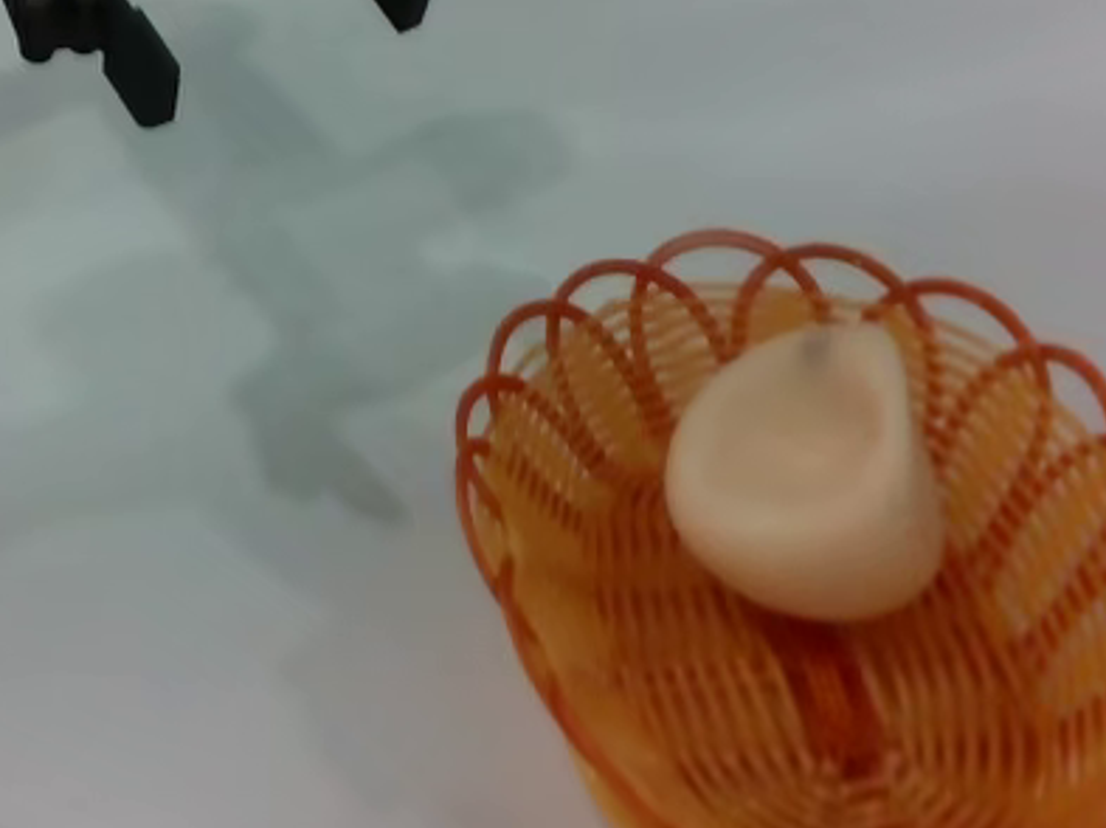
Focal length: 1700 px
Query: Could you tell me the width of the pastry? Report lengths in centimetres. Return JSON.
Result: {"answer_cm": 5.4}
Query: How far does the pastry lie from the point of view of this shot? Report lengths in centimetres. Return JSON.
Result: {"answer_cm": 35.2}
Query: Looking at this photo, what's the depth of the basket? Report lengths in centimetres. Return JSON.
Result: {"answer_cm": 33.0}
